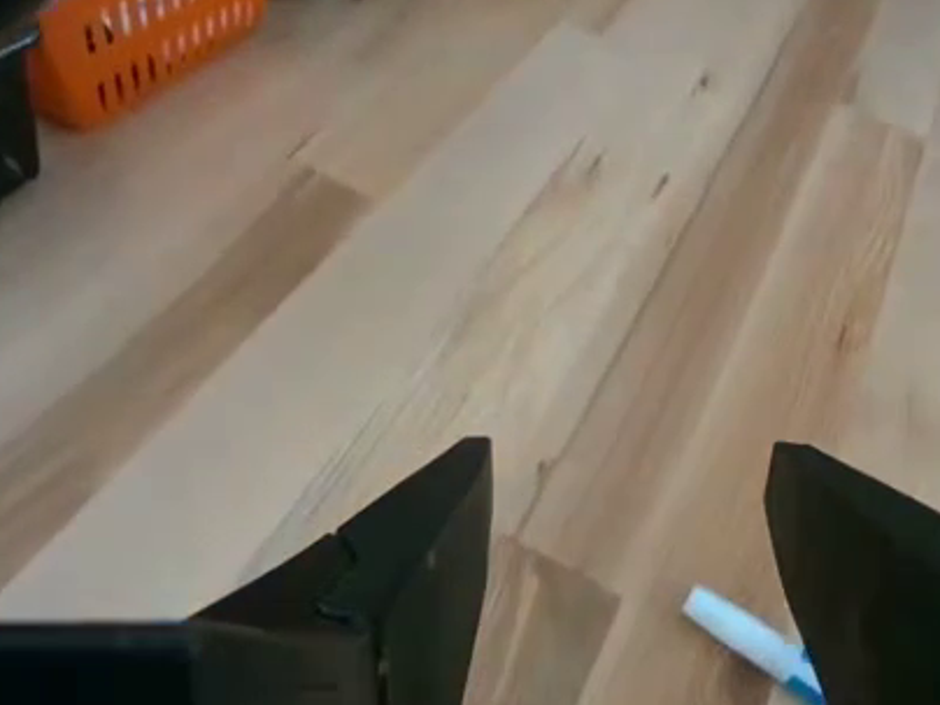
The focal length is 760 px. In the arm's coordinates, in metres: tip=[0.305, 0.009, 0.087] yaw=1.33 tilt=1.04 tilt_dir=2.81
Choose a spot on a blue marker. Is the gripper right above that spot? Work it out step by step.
Blue marker: at (729, 624)
Going straight down, the gripper lands at: (551, 670)
Error right in the picture ≈ 0.045 m
Error up in the picture ≈ 0.011 m
Picture right, in the arm's axes = (cos(yaw), sin(yaw)) = (cos(1.33), sin(1.33)) = (0.238, 0.971)
Picture up, in the arm's axes = (-sin(yaw), cos(yaw)) = (-0.971, 0.238)
Move = error right · picture right + error up · picture up = 0.045 · (0.238, 0.971) + 0.011 · (-0.971, 0.238) = (0.000, 0.046) m
Target = tip + move = (0.305, 0.009) + (0.000, 0.046) = (0.305, 0.055) m
Distance to move = √(0.000² + 0.046²) = 0.046 m
Lined up (within 0.02 m)? 0.046 ≥ 0.02, so no
